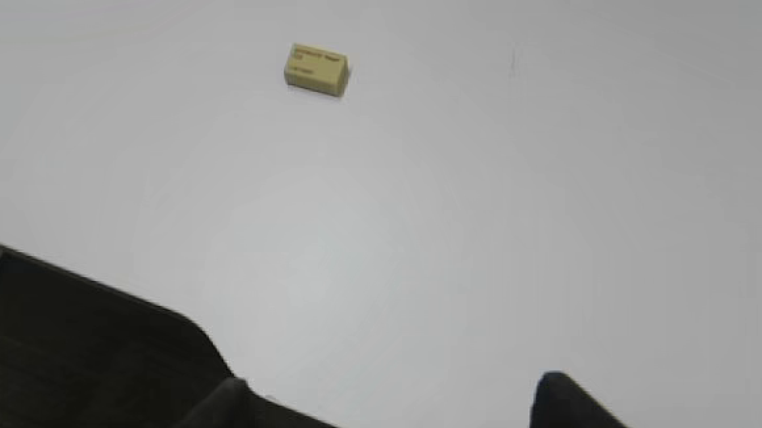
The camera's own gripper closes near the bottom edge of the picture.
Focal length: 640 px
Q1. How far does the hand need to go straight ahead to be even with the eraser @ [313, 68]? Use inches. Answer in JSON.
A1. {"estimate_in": 11.1}

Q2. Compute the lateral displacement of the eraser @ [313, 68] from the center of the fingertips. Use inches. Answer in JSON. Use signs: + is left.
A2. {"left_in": 1.7}

